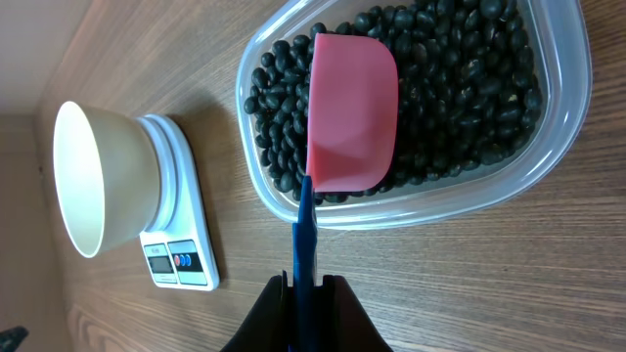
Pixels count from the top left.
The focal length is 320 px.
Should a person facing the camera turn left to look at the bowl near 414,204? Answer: yes
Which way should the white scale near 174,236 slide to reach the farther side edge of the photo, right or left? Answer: right
